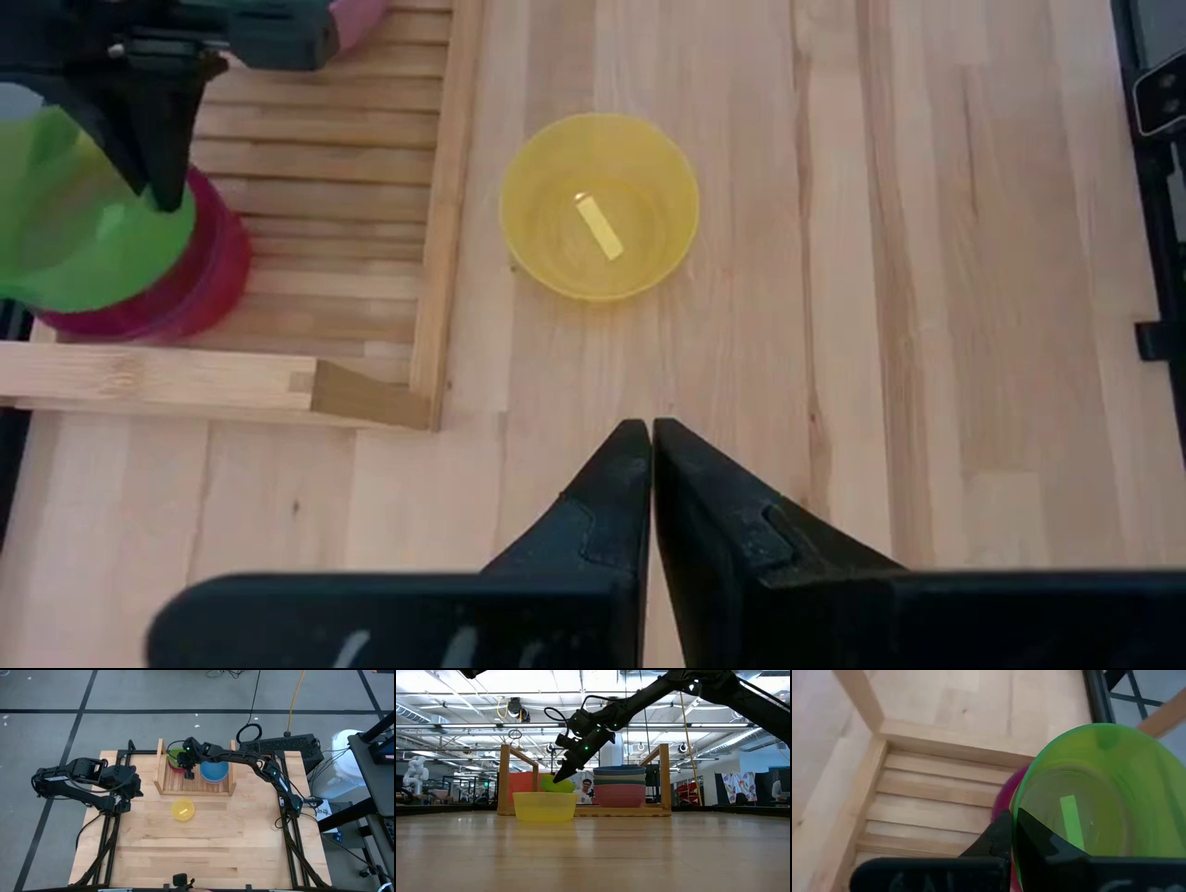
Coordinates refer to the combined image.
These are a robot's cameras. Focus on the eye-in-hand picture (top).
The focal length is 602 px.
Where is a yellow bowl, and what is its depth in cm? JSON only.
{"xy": [603, 207], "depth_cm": 40.1}
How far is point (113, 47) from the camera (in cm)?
25.4
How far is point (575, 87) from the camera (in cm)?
42.0
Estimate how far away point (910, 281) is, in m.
0.394
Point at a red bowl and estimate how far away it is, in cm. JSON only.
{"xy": [188, 285], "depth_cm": 33.8}
